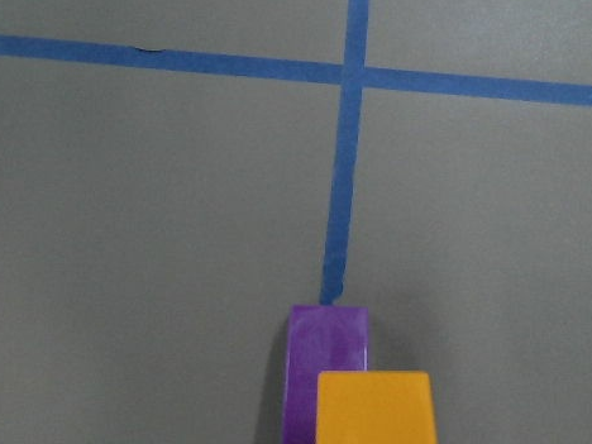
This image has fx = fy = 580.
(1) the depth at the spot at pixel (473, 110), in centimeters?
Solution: About 26.1 cm.
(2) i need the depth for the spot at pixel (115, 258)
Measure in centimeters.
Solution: That's 26.0 cm.
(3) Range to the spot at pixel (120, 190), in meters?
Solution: Maybe 0.265 m.
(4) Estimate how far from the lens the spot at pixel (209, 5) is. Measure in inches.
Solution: 11.0 in or so.
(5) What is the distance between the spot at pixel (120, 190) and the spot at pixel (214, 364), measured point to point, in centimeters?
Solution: 8.8 cm or so.
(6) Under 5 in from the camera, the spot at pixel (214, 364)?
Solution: No.
